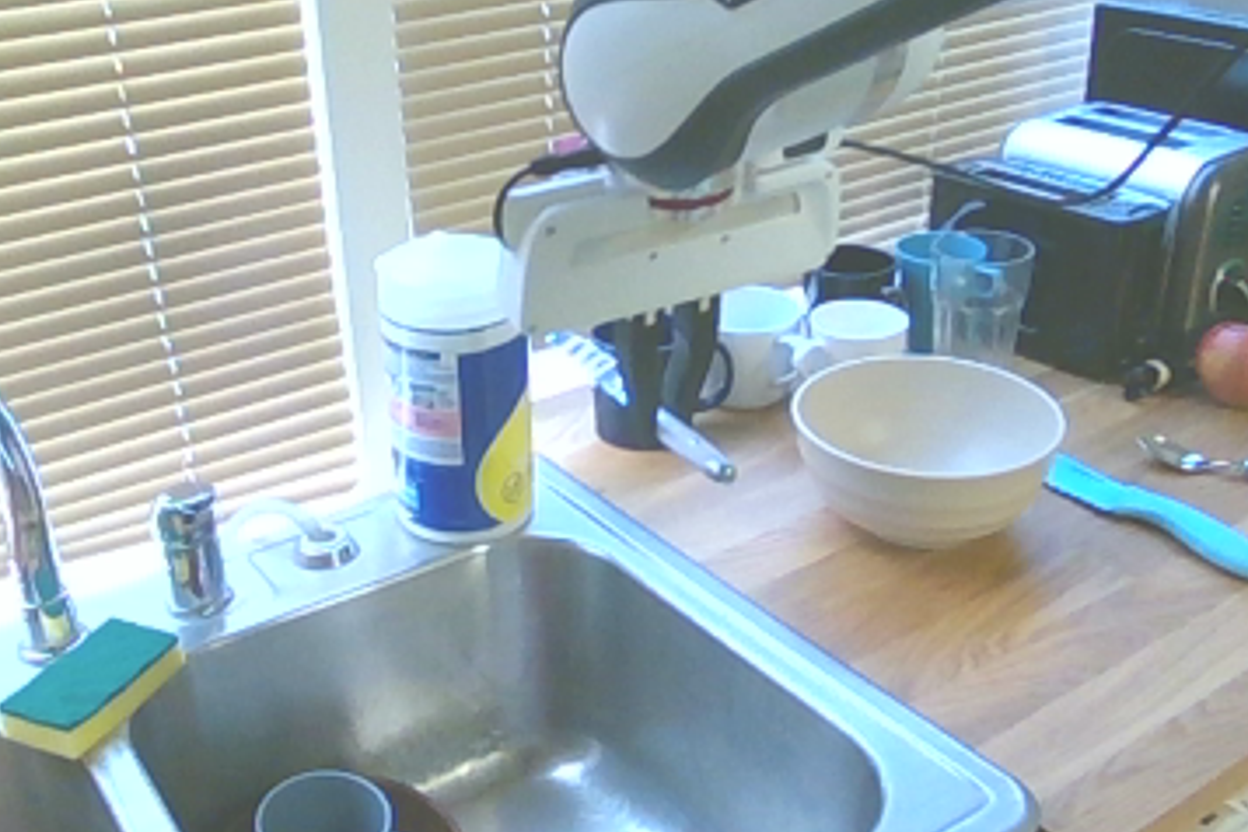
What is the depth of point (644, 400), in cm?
80.0
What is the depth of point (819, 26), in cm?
48.2
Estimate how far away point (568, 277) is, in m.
0.715
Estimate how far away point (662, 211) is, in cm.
71.3
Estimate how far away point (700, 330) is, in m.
0.780
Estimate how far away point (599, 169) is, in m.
0.709
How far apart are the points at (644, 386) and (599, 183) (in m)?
0.138
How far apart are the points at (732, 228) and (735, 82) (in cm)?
23.7
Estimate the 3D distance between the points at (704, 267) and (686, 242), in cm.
2.1
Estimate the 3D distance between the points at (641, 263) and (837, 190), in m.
0.120
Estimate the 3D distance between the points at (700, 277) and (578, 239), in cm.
8.3
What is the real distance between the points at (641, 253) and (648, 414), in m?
0.118
